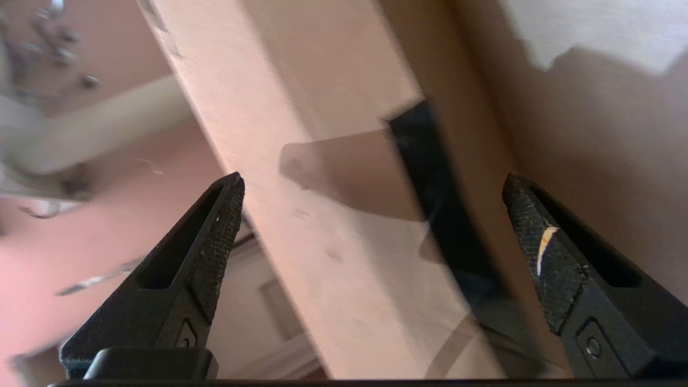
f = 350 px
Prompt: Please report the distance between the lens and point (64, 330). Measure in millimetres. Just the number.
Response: 1315

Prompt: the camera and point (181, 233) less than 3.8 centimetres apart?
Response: no

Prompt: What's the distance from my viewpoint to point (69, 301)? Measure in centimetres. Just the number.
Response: 133.4

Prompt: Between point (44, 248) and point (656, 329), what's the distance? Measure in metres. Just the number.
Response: 1.796

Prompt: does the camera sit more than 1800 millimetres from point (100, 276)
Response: no

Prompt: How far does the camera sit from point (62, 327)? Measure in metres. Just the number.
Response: 1.318

